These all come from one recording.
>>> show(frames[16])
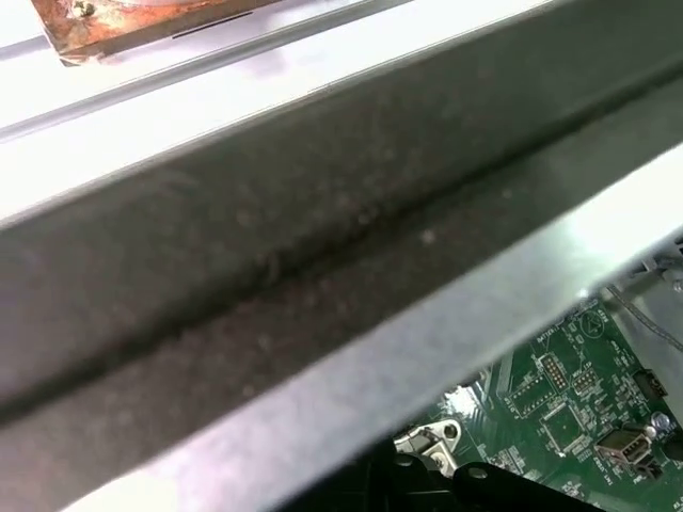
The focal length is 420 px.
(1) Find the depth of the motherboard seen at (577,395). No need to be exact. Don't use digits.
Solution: eighteen centimetres
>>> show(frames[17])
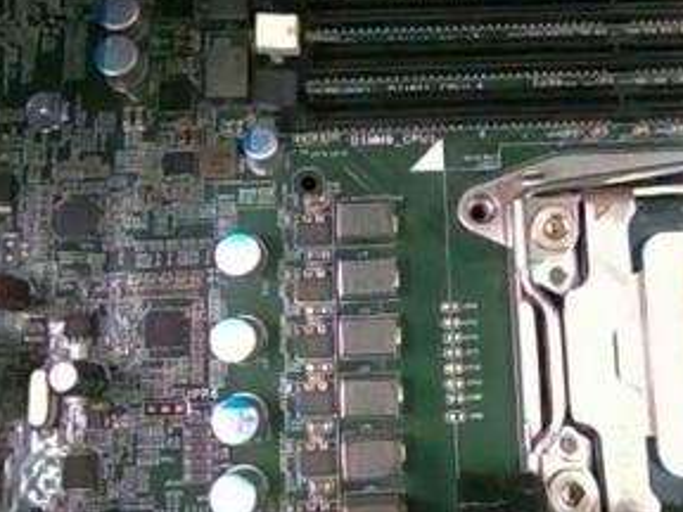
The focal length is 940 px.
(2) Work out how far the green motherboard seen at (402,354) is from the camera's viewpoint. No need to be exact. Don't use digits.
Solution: seventeen centimetres
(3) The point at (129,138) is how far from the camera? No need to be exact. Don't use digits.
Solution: eighteen centimetres
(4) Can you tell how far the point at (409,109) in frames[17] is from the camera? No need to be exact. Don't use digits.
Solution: eighteen centimetres
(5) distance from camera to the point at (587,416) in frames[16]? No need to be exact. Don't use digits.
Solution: eighteen centimetres
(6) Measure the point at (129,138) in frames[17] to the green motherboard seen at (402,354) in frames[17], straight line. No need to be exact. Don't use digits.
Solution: seven centimetres
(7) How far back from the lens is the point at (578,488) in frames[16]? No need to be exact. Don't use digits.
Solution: seventeen centimetres
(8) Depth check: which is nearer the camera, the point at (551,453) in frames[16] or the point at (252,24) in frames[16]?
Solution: the point at (551,453) in frames[16]
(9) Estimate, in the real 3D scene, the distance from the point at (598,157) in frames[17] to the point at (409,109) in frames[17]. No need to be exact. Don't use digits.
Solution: four centimetres
